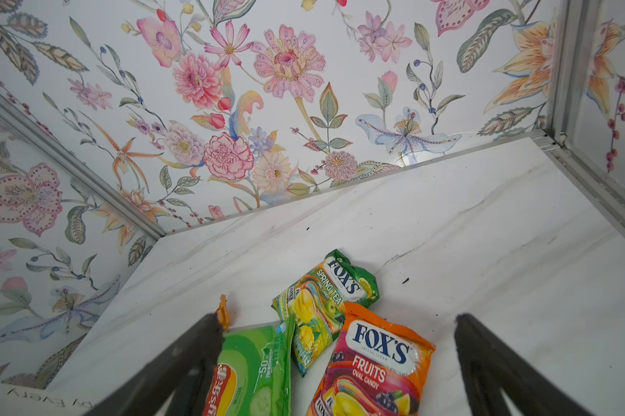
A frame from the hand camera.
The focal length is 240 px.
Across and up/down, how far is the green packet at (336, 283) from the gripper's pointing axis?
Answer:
0.3 cm left, 21.1 cm down.
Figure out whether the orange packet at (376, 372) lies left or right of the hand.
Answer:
Right.
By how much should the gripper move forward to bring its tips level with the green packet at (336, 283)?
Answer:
22.5 cm.
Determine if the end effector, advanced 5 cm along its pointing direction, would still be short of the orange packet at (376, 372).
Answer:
Yes.
